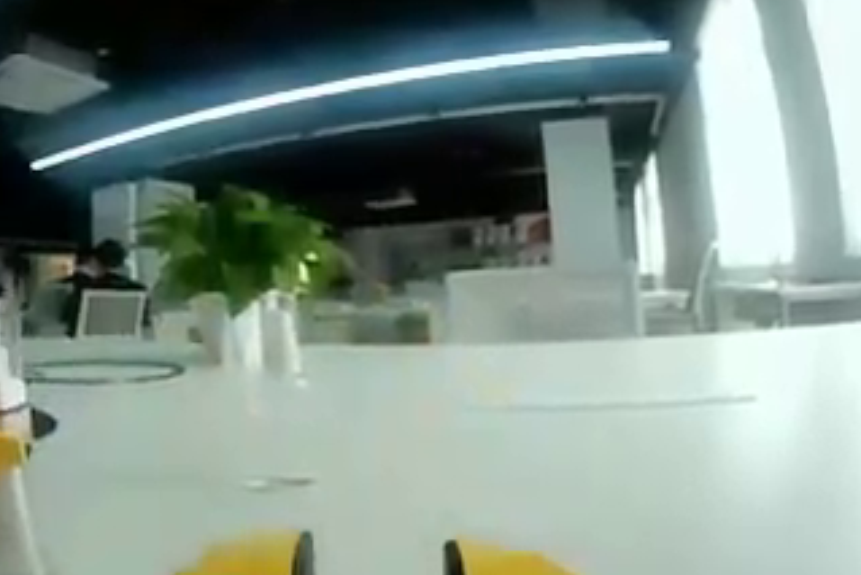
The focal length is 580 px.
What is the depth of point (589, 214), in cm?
468.1
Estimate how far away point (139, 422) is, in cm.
51.4
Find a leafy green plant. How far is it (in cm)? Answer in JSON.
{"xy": [241, 247], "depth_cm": 91.7}
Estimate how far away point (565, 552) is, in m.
0.230
